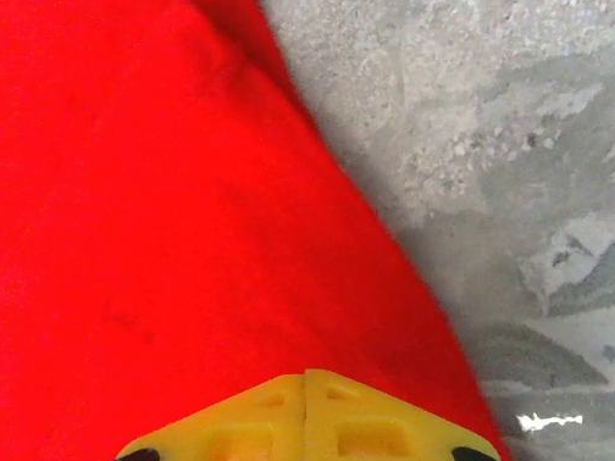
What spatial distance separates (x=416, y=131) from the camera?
0.096 metres

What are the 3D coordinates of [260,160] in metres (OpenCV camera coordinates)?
(-0.011, -0.017, 0.115)

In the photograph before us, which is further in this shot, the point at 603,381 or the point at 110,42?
the point at 110,42

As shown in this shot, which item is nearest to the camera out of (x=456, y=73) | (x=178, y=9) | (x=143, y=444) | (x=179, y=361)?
(x=143, y=444)

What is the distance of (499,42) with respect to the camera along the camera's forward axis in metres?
0.086

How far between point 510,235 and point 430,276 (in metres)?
0.018

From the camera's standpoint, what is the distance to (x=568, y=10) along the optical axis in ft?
0.265

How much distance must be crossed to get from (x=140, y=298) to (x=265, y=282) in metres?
0.042

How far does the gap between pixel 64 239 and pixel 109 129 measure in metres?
0.041

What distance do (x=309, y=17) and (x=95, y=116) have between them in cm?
7.0

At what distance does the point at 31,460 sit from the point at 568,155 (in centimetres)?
20.4

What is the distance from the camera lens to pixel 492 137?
0.296 feet

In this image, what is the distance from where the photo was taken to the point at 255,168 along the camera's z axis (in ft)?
0.381

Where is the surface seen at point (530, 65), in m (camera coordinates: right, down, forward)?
(0.040, -0.030, 0.085)

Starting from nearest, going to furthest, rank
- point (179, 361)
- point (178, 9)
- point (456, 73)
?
point (456, 73)
point (178, 9)
point (179, 361)

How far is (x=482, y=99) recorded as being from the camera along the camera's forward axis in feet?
0.293

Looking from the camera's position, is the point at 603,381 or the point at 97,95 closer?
the point at 603,381

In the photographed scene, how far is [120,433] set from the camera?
0.502ft

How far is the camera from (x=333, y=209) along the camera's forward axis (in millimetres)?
110

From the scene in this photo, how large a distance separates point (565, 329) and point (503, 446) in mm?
29

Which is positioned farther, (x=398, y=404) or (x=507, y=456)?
(x=507, y=456)

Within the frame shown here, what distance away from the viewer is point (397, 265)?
4.10 inches

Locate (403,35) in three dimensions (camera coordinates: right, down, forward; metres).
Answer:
(0.019, -0.038, 0.093)
